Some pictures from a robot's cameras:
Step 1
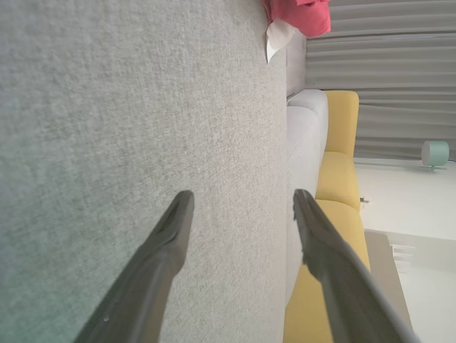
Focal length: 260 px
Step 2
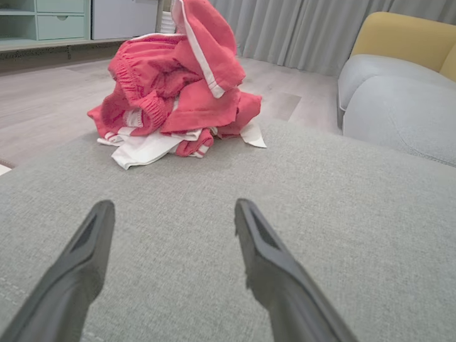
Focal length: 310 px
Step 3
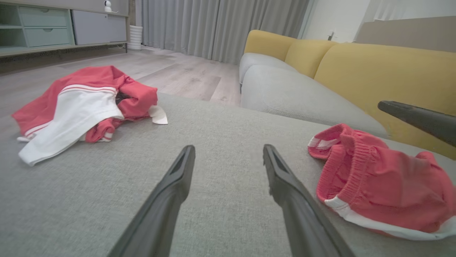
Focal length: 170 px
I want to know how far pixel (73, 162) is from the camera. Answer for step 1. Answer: Approx. 8.8 cm.
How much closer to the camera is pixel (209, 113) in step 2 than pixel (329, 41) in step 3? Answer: 123.8 cm.
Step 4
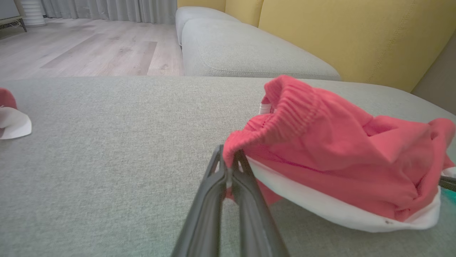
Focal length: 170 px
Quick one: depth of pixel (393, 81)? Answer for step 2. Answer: Approx. 140.5 cm.
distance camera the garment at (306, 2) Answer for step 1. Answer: Approx. 19.8 cm.
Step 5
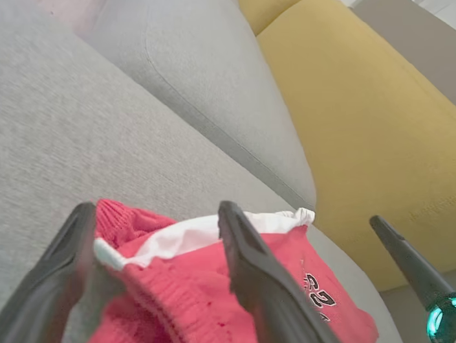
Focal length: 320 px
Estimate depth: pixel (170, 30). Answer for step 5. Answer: Approx. 56.6 cm.
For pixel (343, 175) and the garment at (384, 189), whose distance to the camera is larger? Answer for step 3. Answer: Pixel (343, 175).
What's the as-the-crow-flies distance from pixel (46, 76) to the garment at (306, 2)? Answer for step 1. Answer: Approx. 19.6 cm.
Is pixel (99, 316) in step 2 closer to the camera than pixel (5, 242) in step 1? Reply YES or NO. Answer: NO.
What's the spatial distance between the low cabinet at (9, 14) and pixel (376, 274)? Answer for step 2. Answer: Approx. 200.7 cm.
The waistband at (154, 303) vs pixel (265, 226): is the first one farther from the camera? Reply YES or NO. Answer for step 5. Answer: NO.
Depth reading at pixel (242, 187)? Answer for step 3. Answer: Approx. 21.4 cm.
